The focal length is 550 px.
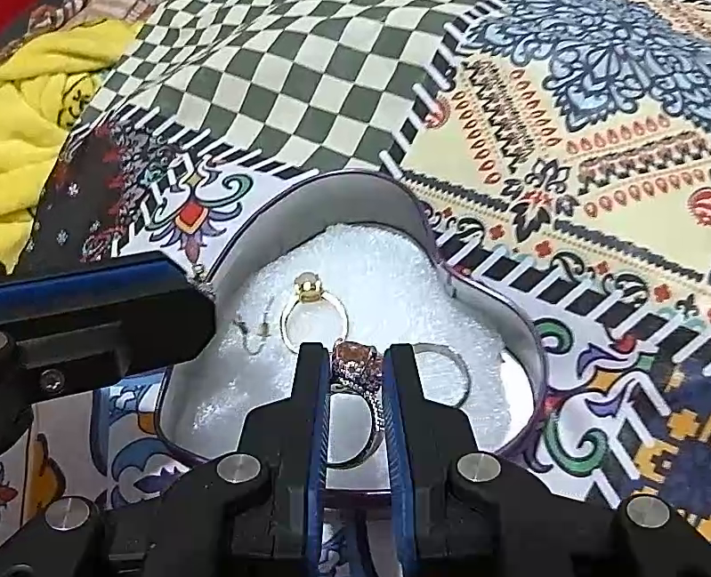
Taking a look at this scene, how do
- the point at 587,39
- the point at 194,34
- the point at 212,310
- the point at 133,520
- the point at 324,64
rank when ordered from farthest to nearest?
1. the point at 194,34
2. the point at 324,64
3. the point at 587,39
4. the point at 212,310
5. the point at 133,520

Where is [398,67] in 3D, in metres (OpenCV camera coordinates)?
(0.017, -0.087, 0.205)

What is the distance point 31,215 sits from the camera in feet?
1.24

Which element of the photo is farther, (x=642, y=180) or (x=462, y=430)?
(x=642, y=180)

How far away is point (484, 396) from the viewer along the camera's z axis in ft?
0.45

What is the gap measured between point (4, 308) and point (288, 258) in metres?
0.09

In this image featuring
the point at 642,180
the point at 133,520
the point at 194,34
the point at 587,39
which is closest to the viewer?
the point at 133,520

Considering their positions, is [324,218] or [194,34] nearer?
[324,218]

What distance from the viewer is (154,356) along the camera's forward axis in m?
0.10

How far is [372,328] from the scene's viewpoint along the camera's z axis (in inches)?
5.95

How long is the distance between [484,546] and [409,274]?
10.0cm

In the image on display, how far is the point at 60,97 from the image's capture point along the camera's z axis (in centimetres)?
39.6

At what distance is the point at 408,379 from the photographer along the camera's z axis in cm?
10.3

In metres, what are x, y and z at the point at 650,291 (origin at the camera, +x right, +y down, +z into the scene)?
(0.084, 0.003, 0.141)

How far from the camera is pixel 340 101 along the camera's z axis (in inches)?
8.40

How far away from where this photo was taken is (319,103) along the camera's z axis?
0.710 feet

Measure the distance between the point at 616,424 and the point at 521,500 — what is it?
86 mm

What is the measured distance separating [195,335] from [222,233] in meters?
0.09

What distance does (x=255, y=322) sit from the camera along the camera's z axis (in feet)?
0.52

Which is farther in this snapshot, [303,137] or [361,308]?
[303,137]

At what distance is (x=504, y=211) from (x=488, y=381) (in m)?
0.06

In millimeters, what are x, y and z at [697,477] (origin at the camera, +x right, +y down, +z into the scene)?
(96, 57, 128)

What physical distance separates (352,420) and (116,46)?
0.43 meters
